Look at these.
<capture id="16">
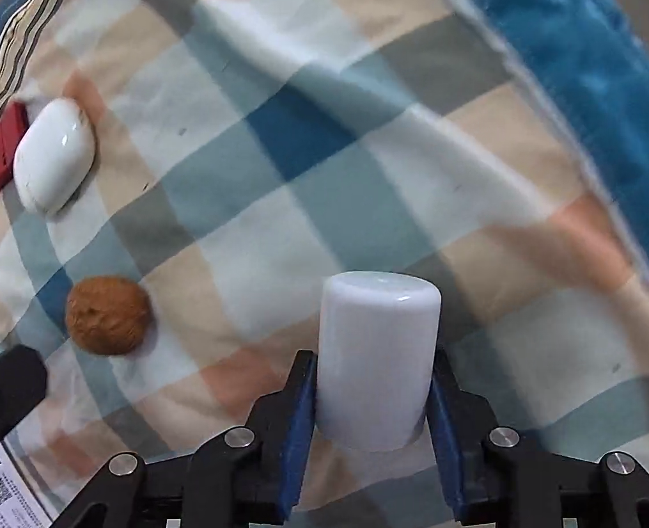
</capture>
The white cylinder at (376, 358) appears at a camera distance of nine centimetres.
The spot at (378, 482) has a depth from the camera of fourteen centimetres.
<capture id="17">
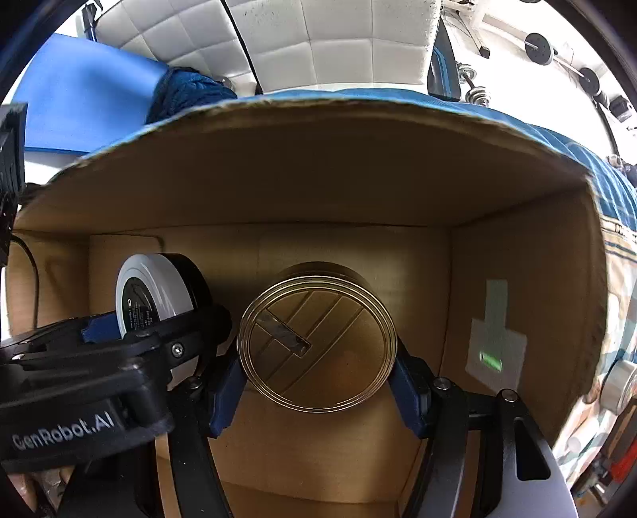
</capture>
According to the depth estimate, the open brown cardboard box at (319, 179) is seven centimetres from the camera.
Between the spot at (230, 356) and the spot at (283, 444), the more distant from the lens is the spot at (283, 444).
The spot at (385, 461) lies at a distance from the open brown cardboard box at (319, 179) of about twenty centimetres.
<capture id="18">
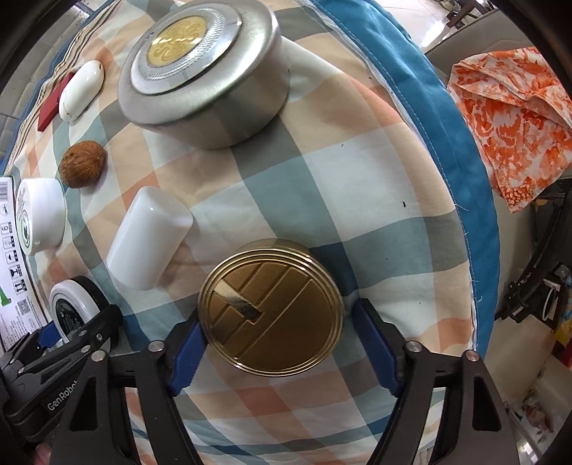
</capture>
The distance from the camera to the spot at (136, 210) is eight centimetres.
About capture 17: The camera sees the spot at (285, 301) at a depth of nine centimetres.
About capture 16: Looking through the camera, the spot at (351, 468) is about fourteen centimetres away.
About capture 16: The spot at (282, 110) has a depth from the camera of thirteen centimetres.
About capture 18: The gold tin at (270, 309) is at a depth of nine centimetres.
